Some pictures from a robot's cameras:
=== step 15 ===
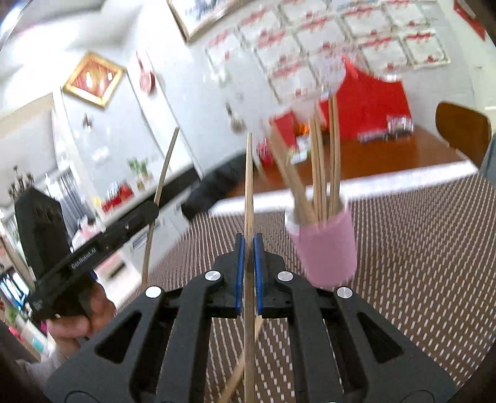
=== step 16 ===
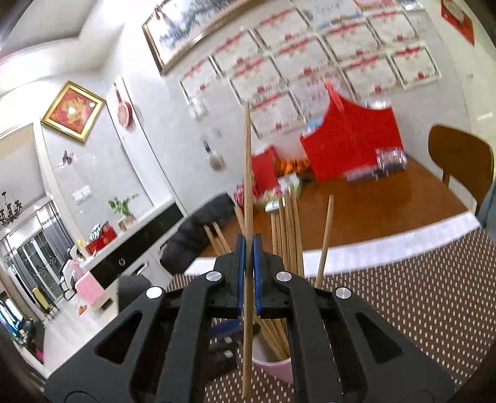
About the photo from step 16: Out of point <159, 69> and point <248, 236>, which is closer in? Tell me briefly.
Measured from the camera, the closer of point <159, 69> and point <248, 236> is point <248, 236>.
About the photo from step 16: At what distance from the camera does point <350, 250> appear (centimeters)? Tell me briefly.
Point <350, 250> has a depth from the camera of 34.6cm.
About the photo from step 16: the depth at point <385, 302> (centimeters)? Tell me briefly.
Along the camera's viewing axis, point <385, 302> is 20.2cm out.
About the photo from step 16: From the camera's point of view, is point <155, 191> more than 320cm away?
no
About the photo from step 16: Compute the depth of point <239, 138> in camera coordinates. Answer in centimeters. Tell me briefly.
The z-distance from the camera to point <239, 138> is 104.4cm.
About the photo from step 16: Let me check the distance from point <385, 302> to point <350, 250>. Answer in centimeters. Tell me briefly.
The straight-line distance between point <385, 302> and point <350, 250> is 15.2cm.
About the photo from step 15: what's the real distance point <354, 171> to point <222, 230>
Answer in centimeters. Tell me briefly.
Point <354, 171> and point <222, 230> are 40.5cm apart.
